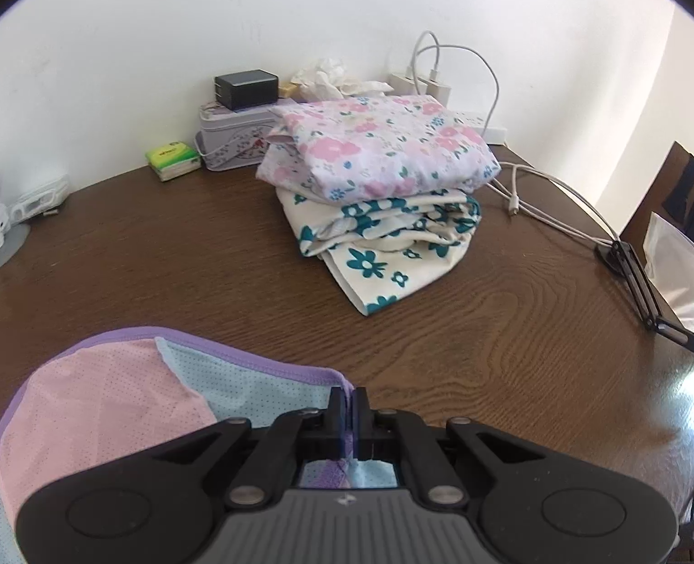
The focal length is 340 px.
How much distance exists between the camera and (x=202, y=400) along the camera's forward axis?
0.554 ft

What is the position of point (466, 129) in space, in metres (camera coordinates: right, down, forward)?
(0.096, -0.125, 0.244)

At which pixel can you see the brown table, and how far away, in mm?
[166, 260], 246 mm

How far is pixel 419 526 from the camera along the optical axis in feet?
0.148

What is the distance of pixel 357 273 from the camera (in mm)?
241

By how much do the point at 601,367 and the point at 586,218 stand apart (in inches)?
10.36

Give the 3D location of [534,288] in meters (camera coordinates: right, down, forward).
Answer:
(0.166, 0.003, 0.268)

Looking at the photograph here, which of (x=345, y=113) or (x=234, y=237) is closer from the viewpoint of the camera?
(x=345, y=113)

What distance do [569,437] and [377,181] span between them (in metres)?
0.214

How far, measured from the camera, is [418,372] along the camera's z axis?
0.665ft

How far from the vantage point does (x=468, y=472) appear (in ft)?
0.230

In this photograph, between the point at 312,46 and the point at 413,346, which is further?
the point at 312,46

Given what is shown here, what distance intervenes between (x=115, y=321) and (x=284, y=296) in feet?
0.420

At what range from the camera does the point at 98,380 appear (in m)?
0.165

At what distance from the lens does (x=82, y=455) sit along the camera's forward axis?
13.2 centimetres

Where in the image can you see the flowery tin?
(237, 138)

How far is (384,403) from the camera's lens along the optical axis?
0.610 ft

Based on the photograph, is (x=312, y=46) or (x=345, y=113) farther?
(x=312, y=46)

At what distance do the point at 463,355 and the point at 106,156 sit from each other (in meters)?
0.440
